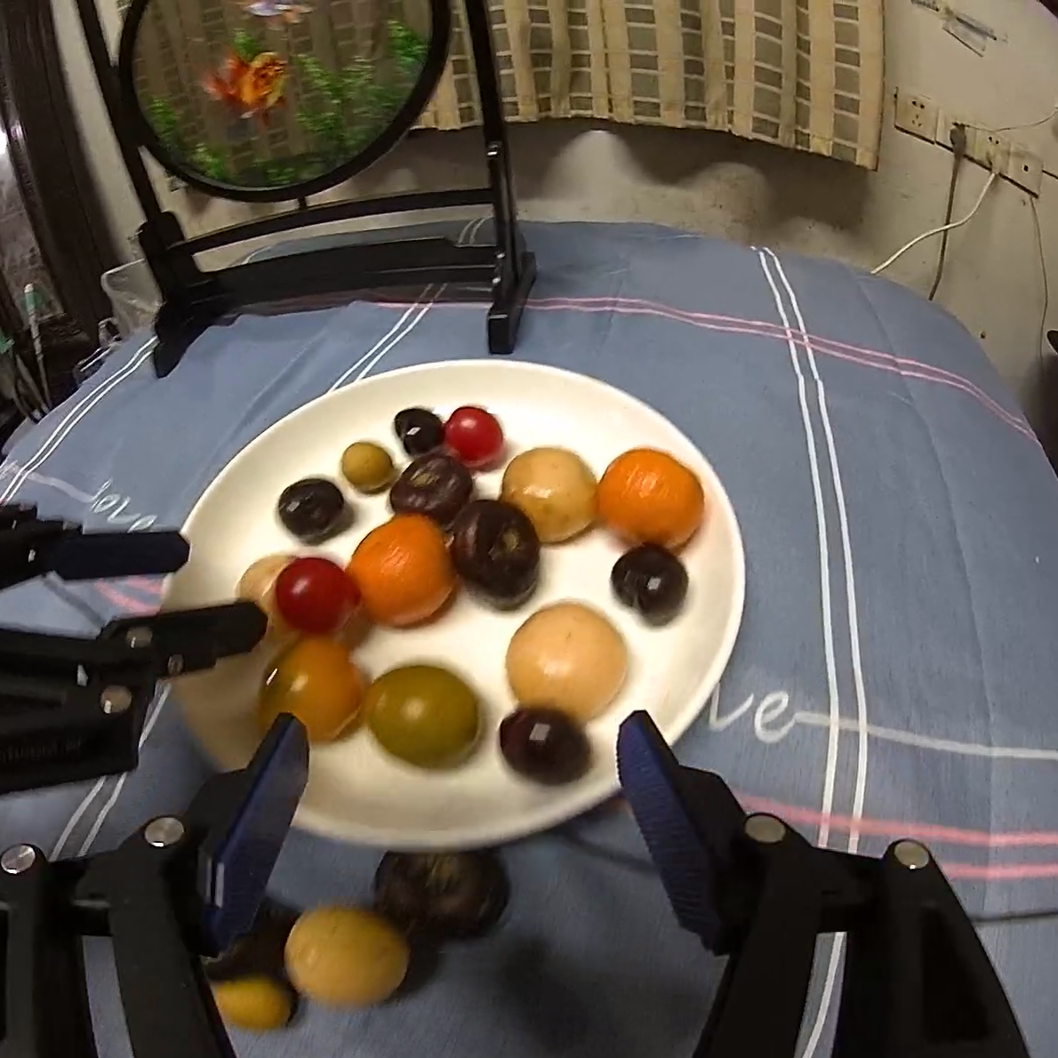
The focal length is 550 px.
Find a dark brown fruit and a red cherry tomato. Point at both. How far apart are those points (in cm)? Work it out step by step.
Dark brown fruit: pixel (495, 548), depth ≈ 21.4 cm
Red cherry tomato: pixel (317, 596), depth ≈ 19.8 cm
Offset across the image ≈ 6.9 cm
Depth offset = 21.4 − 19.8 = 1.6 cm
Straight-line distance = √(offset across the image² + depth offset²) = √(6.9² + 1.6²) = 7.1 cm
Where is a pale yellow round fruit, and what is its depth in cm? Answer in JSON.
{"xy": [347, 957], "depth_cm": 13.4}
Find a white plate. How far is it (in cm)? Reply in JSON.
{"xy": [362, 797], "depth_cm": 18.2}
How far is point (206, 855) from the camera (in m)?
0.068
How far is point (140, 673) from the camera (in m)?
0.114
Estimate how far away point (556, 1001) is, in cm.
13.9
